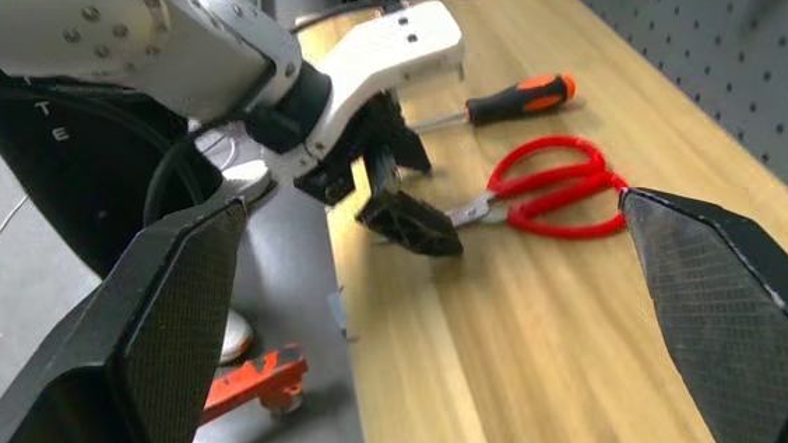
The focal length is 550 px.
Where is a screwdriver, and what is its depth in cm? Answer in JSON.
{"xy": [538, 94], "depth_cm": 42.1}
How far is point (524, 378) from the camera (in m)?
0.274
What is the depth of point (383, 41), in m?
0.304
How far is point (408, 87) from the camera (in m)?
0.302
